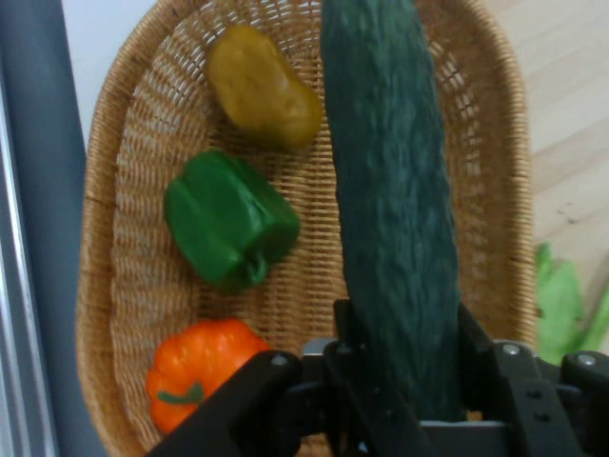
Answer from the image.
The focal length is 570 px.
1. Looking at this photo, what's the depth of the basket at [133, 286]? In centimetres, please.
38.4cm
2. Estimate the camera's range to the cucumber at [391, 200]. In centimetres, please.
14.1cm
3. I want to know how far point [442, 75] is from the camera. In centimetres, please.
36.9cm
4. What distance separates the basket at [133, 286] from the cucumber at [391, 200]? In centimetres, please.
28.2cm
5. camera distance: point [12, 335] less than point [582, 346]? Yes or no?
no
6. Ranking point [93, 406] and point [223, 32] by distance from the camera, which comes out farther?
point [223, 32]
